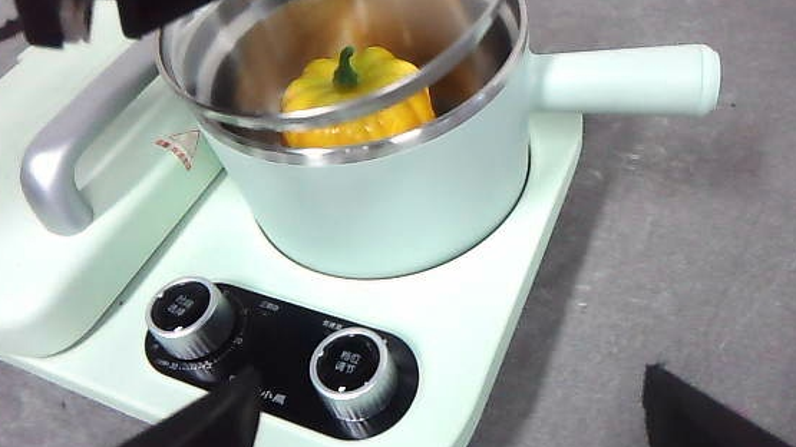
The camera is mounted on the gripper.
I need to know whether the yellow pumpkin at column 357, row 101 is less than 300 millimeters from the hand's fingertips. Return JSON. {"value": true}
